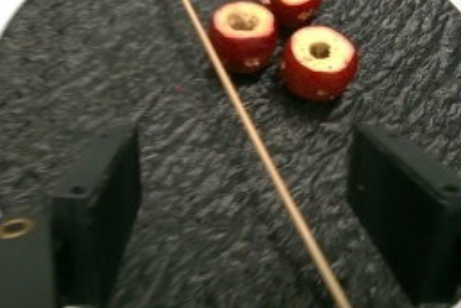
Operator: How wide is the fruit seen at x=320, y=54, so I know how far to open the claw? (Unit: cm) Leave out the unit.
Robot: 2.9
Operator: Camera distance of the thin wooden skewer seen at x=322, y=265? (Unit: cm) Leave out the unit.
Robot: 12.0
